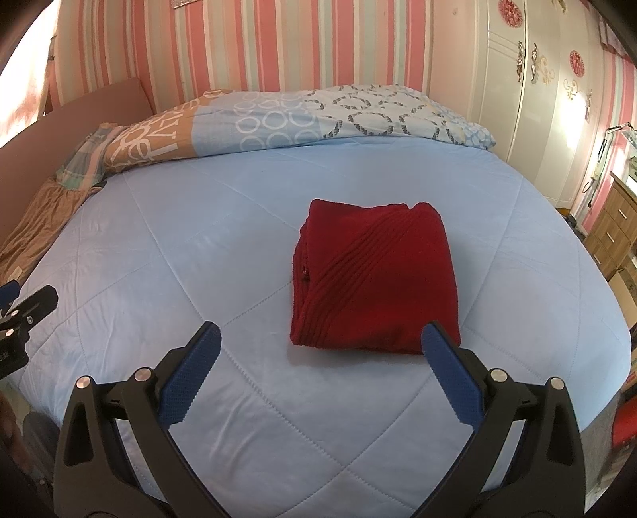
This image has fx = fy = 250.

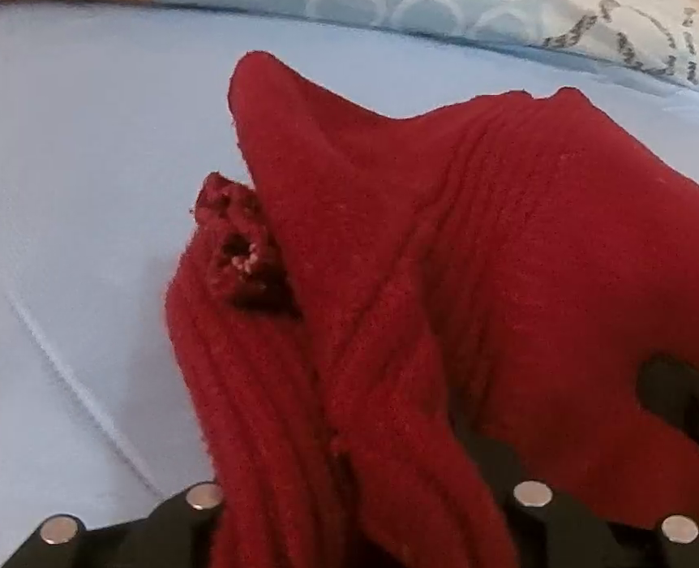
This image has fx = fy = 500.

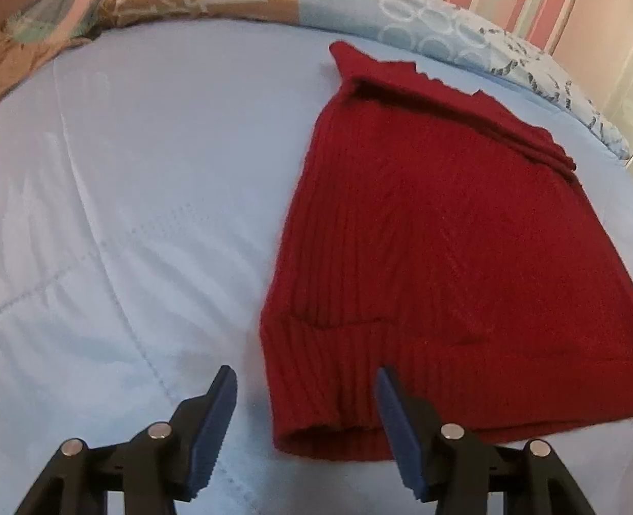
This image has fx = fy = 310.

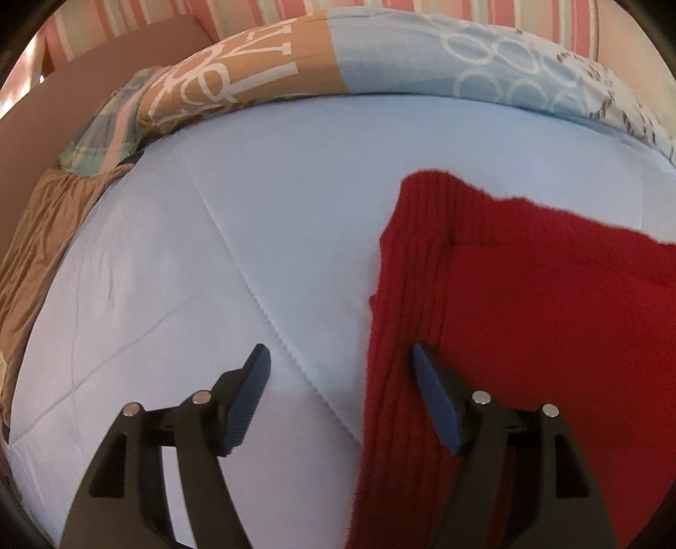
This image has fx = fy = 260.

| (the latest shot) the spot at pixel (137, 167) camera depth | 0.442 meters |
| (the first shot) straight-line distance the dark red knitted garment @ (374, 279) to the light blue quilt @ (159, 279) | 0.378 meters |
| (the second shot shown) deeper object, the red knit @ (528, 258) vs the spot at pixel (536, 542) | the red knit @ (528, 258) |
